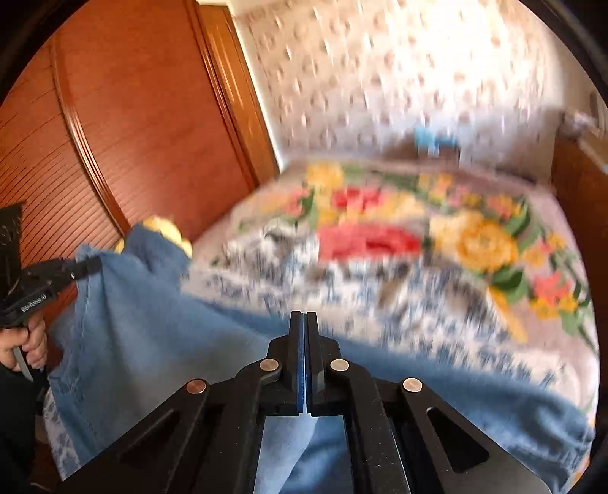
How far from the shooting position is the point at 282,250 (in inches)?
26.53

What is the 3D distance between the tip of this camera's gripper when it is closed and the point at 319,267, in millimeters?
489

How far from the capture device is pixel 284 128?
1897 millimetres

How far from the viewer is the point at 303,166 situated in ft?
3.967

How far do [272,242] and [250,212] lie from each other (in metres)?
0.310

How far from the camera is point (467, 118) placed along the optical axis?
1.148 meters

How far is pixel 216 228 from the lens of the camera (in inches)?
35.42

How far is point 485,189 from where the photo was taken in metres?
0.785

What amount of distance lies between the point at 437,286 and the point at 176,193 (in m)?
0.967

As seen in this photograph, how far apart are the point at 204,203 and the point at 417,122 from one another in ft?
4.971

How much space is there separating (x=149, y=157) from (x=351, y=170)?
35.16 inches

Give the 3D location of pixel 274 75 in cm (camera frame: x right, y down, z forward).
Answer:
(-21.0, -154.7, 154.3)

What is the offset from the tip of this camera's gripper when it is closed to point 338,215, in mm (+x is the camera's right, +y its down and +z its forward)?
(137, -208, 725)

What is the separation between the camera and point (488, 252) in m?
0.566

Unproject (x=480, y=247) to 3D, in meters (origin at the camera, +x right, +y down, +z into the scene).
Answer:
(0.551, -0.050, 0.590)

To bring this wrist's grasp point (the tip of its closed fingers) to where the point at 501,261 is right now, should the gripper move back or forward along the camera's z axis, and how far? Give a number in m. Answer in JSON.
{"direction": "forward", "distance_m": 0.396}

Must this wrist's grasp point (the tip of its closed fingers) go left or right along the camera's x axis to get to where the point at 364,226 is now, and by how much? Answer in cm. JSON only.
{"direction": "right", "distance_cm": 21.5}

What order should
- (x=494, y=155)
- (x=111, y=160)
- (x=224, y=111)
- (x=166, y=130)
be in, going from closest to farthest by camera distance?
1. (x=111, y=160)
2. (x=166, y=130)
3. (x=224, y=111)
4. (x=494, y=155)

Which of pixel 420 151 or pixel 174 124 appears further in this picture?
pixel 420 151

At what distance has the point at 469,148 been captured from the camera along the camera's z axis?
49.97 inches

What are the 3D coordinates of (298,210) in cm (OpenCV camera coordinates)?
(-0.5, -19.9, 90.2)

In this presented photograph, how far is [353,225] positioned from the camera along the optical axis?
2.611 ft

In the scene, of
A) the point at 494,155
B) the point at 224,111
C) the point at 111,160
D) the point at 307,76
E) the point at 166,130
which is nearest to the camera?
the point at 111,160

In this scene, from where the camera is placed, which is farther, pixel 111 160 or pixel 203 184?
pixel 203 184

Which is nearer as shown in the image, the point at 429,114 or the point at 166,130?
the point at 166,130

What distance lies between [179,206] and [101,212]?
0.350 meters

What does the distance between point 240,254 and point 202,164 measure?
1.818 ft
